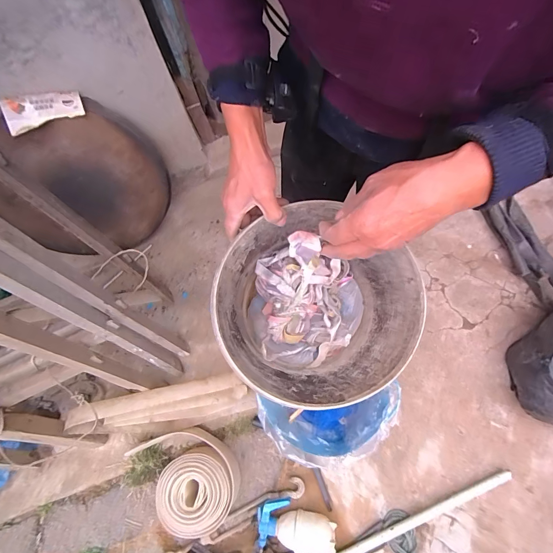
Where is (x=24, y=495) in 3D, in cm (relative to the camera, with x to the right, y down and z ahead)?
(-87.7, 76.5, 111.3)

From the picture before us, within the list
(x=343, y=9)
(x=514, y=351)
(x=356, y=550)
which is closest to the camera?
(x=343, y=9)

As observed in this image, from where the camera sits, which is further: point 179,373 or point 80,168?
point 179,373

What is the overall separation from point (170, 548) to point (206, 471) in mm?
286

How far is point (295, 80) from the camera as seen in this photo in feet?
1.665

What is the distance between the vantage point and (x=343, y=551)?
1022mm

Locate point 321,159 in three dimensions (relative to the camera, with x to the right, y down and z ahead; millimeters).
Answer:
(89, -228, 646)

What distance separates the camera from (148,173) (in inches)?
45.78

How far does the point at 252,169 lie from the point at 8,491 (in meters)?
1.442

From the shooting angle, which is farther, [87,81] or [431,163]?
[87,81]

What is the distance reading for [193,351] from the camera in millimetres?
1244

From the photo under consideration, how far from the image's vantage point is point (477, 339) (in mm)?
1223

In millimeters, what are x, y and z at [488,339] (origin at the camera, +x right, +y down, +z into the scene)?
(821, 246, 1228)

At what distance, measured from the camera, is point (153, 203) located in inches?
48.71

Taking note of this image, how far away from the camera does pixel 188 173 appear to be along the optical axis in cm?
141.5

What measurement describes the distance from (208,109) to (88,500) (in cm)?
151.3

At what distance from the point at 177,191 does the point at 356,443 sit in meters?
1.174

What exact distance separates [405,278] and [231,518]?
1.051 metres

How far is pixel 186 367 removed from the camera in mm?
1230

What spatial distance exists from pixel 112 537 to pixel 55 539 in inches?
7.29

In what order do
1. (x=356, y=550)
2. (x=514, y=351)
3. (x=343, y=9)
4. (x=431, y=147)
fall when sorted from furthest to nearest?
(x=514, y=351), (x=356, y=550), (x=431, y=147), (x=343, y=9)

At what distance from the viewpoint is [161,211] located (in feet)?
4.204

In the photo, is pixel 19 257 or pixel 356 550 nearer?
pixel 19 257
